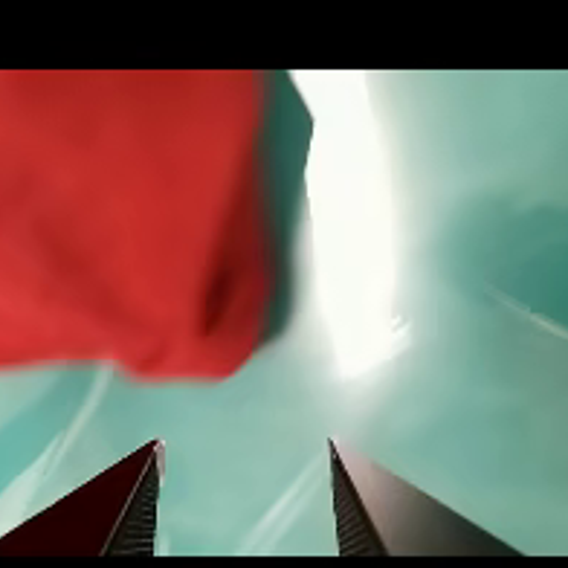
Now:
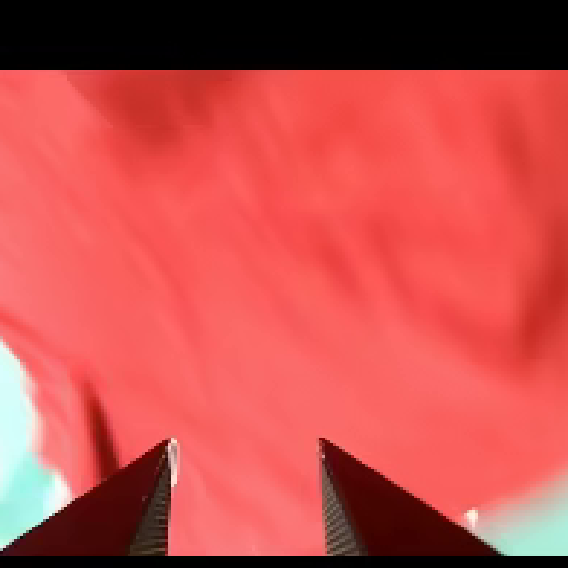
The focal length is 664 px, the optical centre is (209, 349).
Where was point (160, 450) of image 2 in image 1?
on the gripper
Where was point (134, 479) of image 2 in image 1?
on the gripper
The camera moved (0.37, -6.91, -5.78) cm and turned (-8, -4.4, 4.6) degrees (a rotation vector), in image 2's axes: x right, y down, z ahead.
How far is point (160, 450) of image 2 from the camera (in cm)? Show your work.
Match in image 1: it moves with the camera, so can't triangulate
Depth ≈ 18.6 cm
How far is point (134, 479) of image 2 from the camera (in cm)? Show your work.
Match in image 1: it moves with the camera, so can't triangulate
Depth ≈ 16.5 cm
